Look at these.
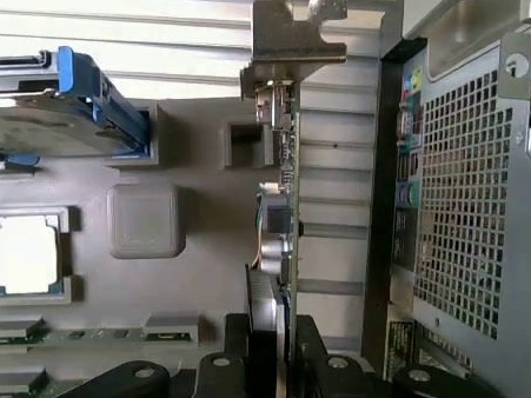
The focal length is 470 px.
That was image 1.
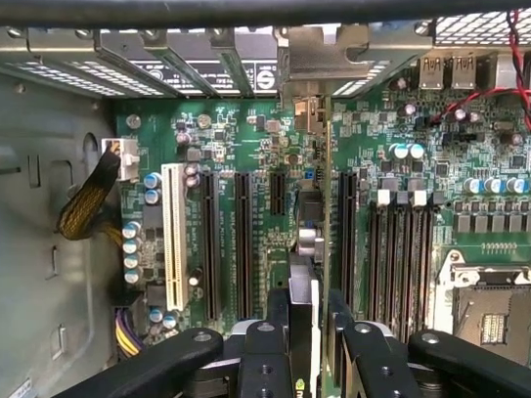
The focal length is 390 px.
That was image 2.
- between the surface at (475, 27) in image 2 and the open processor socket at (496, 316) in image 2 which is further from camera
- The open processor socket at (496, 316) in image 2.
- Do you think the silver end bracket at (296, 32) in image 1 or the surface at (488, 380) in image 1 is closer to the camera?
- The silver end bracket at (296, 32) in image 1.
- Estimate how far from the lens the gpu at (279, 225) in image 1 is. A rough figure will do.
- 6 inches.
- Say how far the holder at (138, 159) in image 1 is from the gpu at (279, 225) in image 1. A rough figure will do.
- 6 inches.
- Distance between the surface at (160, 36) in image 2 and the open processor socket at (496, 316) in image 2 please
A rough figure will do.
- 10 inches.
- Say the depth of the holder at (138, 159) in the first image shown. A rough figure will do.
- 11 inches.
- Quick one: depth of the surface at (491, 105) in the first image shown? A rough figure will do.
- 8 inches.
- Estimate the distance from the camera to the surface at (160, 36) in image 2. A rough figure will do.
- 5 inches.
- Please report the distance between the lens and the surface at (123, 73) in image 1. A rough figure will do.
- 13 inches.
